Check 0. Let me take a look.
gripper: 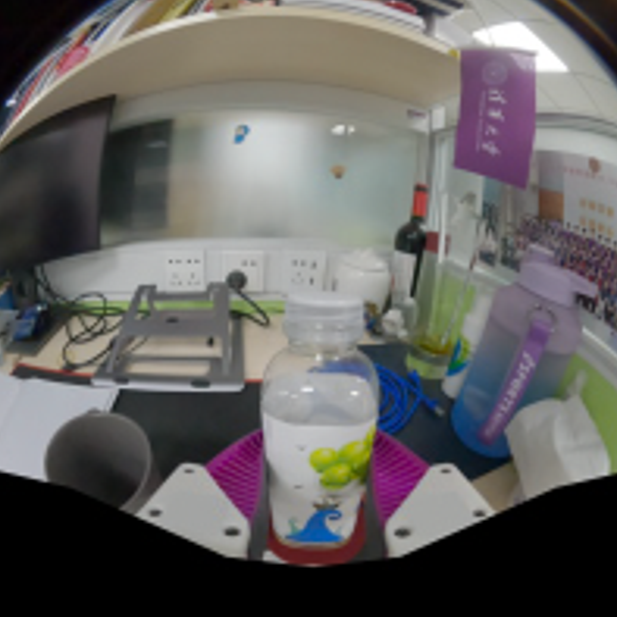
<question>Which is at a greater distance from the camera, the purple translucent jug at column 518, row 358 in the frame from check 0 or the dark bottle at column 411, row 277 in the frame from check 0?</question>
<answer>dark bottle</answer>
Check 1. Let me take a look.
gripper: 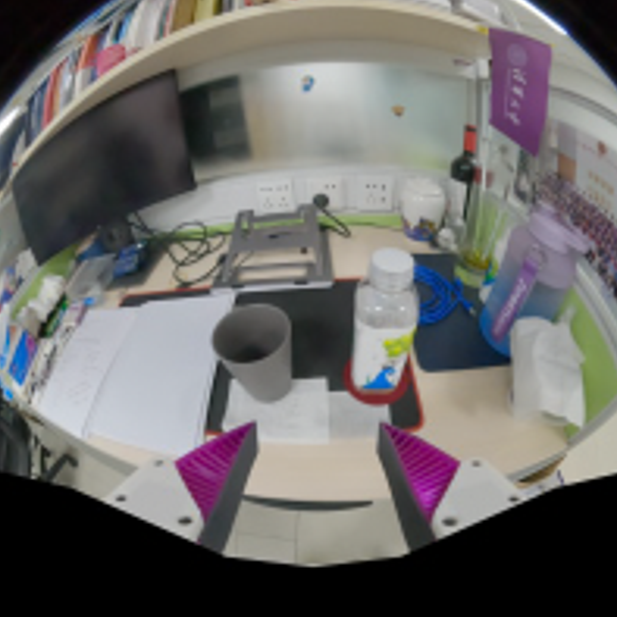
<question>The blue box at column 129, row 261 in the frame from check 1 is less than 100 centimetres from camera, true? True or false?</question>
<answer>True</answer>
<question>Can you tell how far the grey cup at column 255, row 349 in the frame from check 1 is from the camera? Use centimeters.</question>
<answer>34.0</answer>
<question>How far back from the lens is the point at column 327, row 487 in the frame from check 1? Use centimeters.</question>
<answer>24.4</answer>
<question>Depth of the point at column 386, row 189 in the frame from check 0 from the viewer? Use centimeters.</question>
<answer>50.9</answer>
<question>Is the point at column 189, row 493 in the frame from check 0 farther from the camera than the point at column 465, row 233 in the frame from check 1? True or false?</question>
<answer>False</answer>
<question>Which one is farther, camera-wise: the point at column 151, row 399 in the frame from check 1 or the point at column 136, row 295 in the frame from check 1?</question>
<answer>point at column 136, row 295 in the frame from check 1</answer>
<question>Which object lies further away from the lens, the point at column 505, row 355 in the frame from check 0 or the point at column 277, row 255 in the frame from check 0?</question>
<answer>point at column 277, row 255 in the frame from check 0</answer>
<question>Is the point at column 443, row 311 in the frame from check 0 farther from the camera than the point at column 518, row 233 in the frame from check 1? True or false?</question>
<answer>True</answer>
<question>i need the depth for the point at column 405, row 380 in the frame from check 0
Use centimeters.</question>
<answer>35.9</answer>
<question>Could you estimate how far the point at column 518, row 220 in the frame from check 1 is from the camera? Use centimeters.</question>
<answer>33.9</answer>
